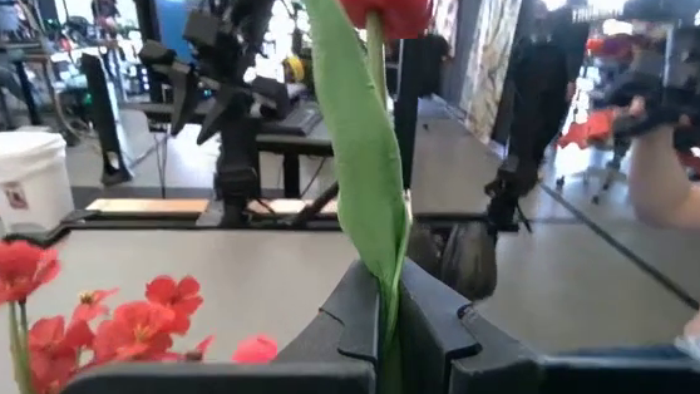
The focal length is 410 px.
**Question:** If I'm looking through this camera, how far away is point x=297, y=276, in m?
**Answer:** 0.749 metres

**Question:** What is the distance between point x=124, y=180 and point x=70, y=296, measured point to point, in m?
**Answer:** 3.019 metres

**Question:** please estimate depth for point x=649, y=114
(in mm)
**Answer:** 567 millimetres

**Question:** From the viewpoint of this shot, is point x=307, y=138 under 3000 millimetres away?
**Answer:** yes

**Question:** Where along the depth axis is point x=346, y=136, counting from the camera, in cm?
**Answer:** 9.5 centimetres

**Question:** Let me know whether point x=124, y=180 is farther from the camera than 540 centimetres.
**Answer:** no

